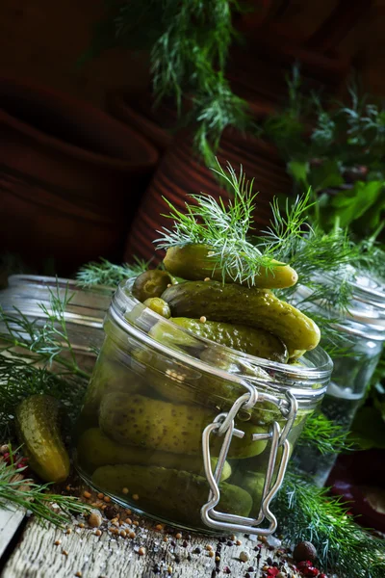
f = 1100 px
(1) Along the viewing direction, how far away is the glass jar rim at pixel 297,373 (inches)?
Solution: 18.5 inches.
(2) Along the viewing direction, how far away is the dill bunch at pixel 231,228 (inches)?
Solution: 19.1 inches.
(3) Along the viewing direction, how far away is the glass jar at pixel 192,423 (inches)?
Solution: 18.1 inches.
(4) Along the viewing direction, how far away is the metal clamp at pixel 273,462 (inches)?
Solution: 18.0 inches.
